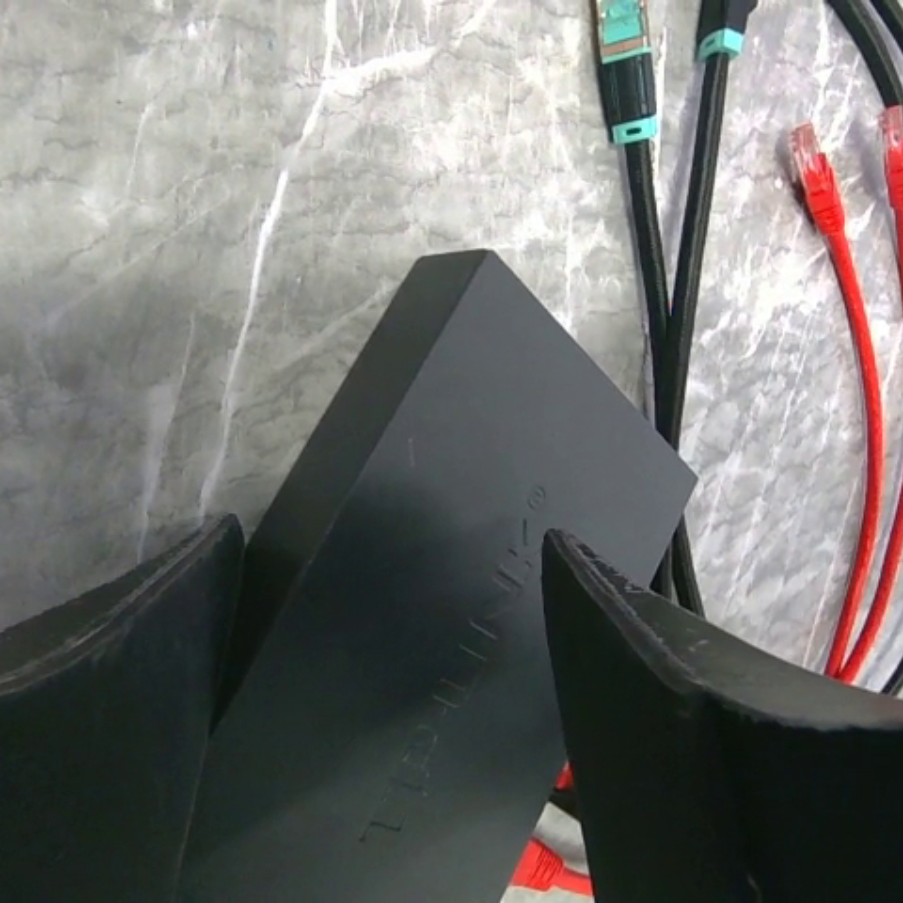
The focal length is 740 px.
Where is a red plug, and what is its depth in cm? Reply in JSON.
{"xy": [819, 179], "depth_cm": 25.6}
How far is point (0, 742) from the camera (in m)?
0.066
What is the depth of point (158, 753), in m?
0.105
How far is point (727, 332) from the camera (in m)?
0.249
